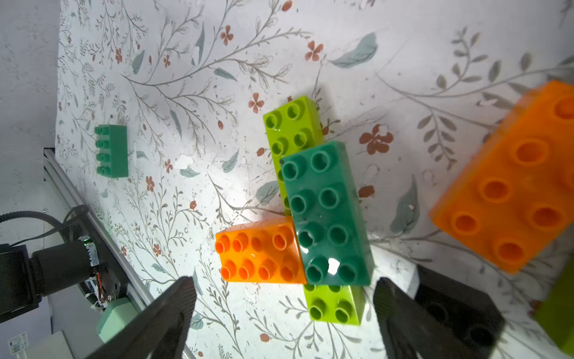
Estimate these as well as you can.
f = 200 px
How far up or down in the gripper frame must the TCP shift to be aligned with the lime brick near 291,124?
5.9 cm up
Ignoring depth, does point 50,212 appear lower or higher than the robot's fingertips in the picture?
higher
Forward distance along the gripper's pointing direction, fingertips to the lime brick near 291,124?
6.1 cm
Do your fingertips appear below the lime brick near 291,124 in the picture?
yes
